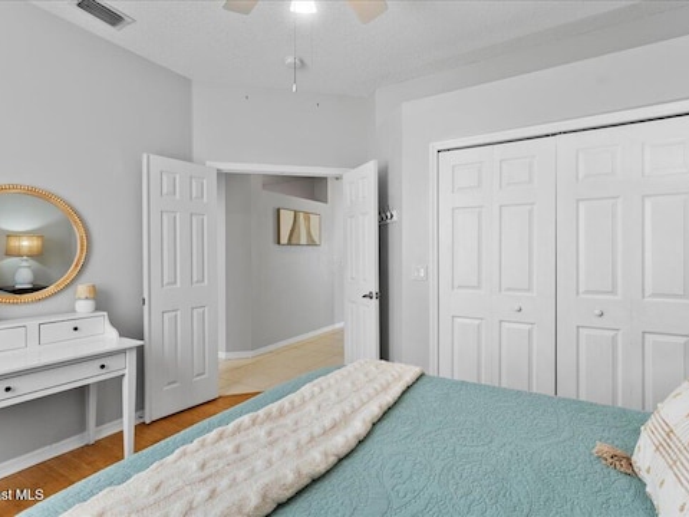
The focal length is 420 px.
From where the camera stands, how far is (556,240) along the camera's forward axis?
2.62 meters

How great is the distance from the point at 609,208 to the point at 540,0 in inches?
51.2

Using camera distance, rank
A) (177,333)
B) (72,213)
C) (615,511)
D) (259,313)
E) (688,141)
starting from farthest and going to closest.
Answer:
1. (259,313)
2. (177,333)
3. (72,213)
4. (688,141)
5. (615,511)

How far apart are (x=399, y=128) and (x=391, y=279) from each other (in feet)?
4.18

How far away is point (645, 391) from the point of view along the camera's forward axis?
238cm

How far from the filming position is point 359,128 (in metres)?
3.92

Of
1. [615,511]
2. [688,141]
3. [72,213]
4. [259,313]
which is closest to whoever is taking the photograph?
[615,511]

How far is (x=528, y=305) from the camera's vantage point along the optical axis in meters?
2.70

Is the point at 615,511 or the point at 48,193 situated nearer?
the point at 615,511

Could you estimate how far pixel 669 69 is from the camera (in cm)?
231

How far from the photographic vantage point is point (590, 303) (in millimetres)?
2523

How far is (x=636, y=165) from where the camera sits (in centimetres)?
238

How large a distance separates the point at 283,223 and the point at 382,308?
2364 millimetres

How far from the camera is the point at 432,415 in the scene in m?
1.46

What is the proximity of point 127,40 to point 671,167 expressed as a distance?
3.50 meters

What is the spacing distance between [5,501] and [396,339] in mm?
2626

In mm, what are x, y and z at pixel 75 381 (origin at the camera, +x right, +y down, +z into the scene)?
(-1432, 653, 2227)

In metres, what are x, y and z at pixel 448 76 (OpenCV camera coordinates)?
(0.84, -1.47, 3.40)

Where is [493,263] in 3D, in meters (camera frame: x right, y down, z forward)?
(1.00, 0.03, 2.82)

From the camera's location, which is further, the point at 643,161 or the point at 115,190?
the point at 115,190

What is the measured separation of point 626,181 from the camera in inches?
94.6

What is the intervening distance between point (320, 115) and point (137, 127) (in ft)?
5.07

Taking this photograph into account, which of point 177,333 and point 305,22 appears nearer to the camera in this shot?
point 305,22
